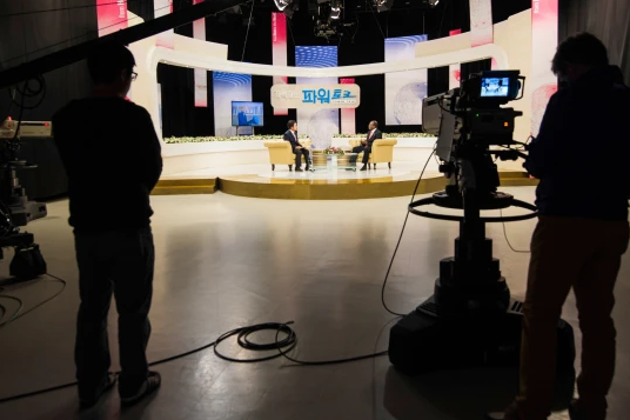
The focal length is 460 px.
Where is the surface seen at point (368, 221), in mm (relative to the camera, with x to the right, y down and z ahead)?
(671, 138, 5819)

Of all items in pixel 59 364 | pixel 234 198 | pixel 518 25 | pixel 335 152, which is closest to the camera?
pixel 59 364

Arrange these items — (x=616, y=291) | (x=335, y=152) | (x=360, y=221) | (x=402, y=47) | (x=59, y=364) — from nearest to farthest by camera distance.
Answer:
(x=59, y=364)
(x=616, y=291)
(x=360, y=221)
(x=335, y=152)
(x=402, y=47)

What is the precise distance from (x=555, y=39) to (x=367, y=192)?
4.83 m

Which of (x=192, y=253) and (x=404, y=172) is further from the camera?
(x=404, y=172)

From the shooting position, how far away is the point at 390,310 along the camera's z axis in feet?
9.79

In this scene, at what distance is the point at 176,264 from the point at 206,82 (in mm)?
10960

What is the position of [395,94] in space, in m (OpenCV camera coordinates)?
(2.60, -3.74, 14.65)

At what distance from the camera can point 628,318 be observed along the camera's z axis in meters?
2.80

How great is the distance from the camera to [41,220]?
21.6 ft

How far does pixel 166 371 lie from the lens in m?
2.30

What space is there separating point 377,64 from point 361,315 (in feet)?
39.1

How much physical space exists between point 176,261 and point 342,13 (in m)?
11.6

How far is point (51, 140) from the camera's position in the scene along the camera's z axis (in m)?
8.30

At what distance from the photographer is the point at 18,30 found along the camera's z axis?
24.4 ft

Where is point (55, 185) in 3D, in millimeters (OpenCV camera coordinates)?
(-4730, -464, 8448)

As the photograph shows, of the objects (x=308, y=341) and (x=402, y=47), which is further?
(x=402, y=47)

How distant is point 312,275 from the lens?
147 inches

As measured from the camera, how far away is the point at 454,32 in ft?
42.4

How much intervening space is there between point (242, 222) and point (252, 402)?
4.02m

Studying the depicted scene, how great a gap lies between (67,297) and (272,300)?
58.8 inches

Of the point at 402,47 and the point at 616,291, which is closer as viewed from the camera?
the point at 616,291

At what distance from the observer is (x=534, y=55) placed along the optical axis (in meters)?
8.66
